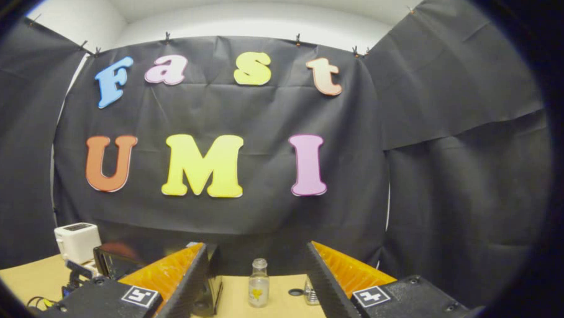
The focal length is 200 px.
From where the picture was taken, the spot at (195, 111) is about 850 millimeters away.
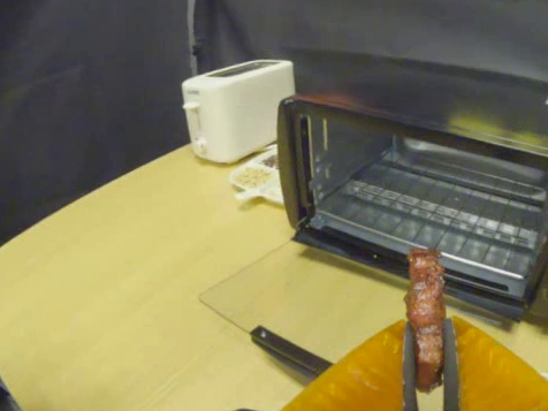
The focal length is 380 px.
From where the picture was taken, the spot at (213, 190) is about 661 millimeters away.
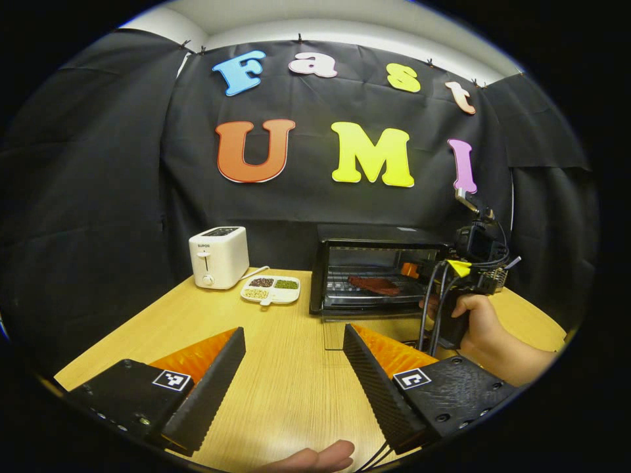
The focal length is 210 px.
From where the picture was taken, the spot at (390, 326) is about 421 millimeters away.
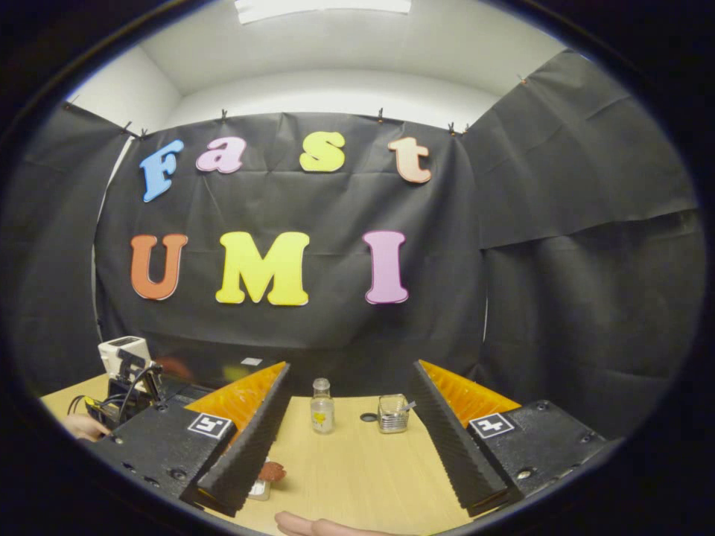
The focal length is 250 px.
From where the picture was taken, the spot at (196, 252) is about 780 millimeters away.
